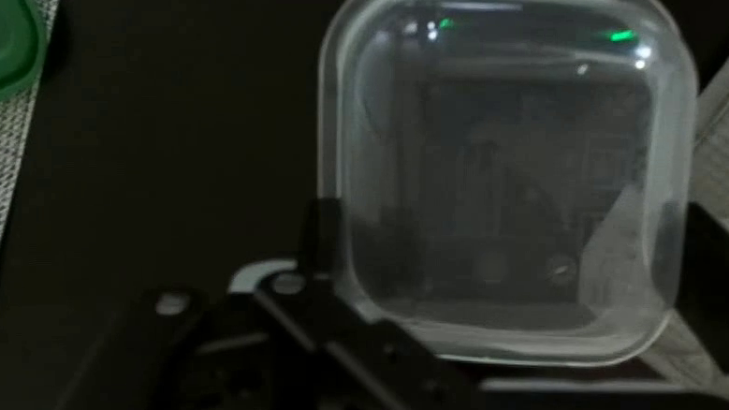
Give the depth of the lunchbox at (x=492, y=191) relative to the camera. Give it in centimeters. Just the number. 17.9
How far back from the lens is the surface at (x=514, y=325), in centimeters? Just the number. 18.5
how far away is the lunchbox at (x=492, y=191) from the surface at (x=167, y=117)
Give it in centimeters. Just the number. 15.7
Depth reading at the surface at (x=167, y=117), in centimeters? Just the number. 28.1
Is the surface at (x=434, y=68) out past 12 centimetres from the camera? Write 1 for yes and 0 for no. 1
From the viewpoint of this shot, is the surface at (x=604, y=301) under 30 centimetres away? Write 1 for yes and 0 for no. 1
